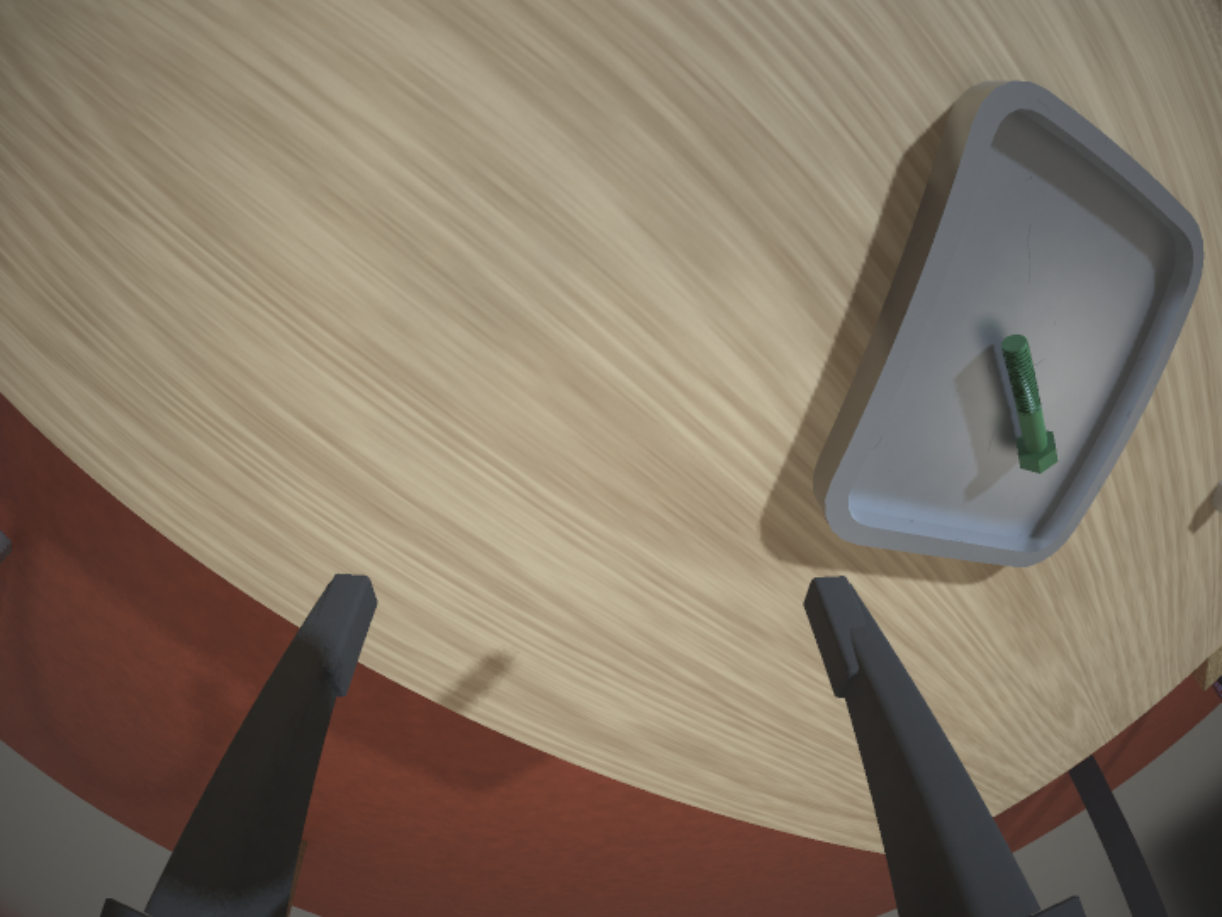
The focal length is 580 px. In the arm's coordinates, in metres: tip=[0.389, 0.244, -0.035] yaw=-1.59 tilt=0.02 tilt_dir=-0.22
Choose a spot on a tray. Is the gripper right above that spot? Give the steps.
Tray: at (1031, 272)
Going straight down, the gripper lands at: (590, 431)
Offset right in the picture ≈ 0.114 m
Offset up in the picture ≈ 0.052 m
Picture right, in the arm's axes = (cos(yaw), sin(yaw)) = (cos(-1.59), sin(-1.59)) = (-0.019, -1.000)
Picture up, in the arm's axes = (-sin(yaw), cos(yaw)) = (1.000, -0.019)
Move = offset right × picture right + offset up × picture up = 0.114 × (-0.019, -1.000) + 0.052 × (1.000, -0.019) = (0.050, -0.115) m
New position = tip + move = (0.389, 0.244) + (0.050, -0.115) = (0.439, 0.129) m
Length of the move = √(0.050² + (-0.115)²) = 0.125 m
Lined up (within 0.02 m)? 0.125 ≥ 0.02, so no
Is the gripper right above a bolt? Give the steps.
Bolt: at (1029, 408)
Going straight down, the gripper lands at: (590, 431)
Offset right in the picture ≈ 0.120 m
Offset up in the picture ≈ 0.016 m
Picture right, in the arm's axes = (cos(yaw), sin(yaw)) = (cos(-1.59), sin(-1.59)) = (-0.019, -1.000)
Picture up, in the arm's axes = (-sin(yaw), cos(yaw)) = (1.000, -0.019)
Move = offset right × picture right + offset up × picture up = 0.120 × (-0.019, -1.000) + 0.016 × (1.000, -0.019) = (0.014, -0.120) m
New position = tip + move = (0.389, 0.244) + (0.014, -0.120) = (0.403, 0.124) m
Length of the move = √(0.014² + (-0.120)²) = 0.121 m
Lined up (within 0.02 m)? 0.121 ≥ 0.02, so no
